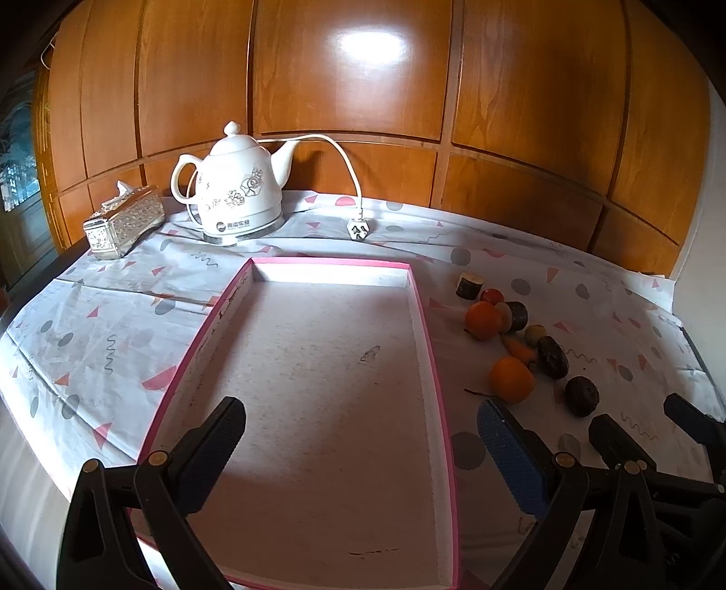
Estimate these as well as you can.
Prompt: Estimate the camera's range to the shallow pink-rimmed tray at 420,329.
[a] 23 centimeters
[b] 12 centimeters
Response: [a]

Prompt: So which is further, the orange at 512,379 or the small carrot at 520,349?
[a] the orange
[b] the small carrot
Response: [b]

Prompt: From the camera, how far is the wooden panel wall at 354,81?
[a] 37 centimeters
[b] 25 centimeters
Response: [a]

Prompt: In this picture, how far from the camera is the white kettle at 236,190?
[a] 36 centimeters
[b] 79 centimeters
Response: [a]

Prompt: Please tell me the depth of the spot at 204,280 as seen from the camera.
[a] 32 centimeters
[b] 60 centimeters
Response: [a]

Prompt: Please verify whether the lens is less than 6 centimeters from the spot at 461,538.
[a] No
[b] Yes
Response: [a]

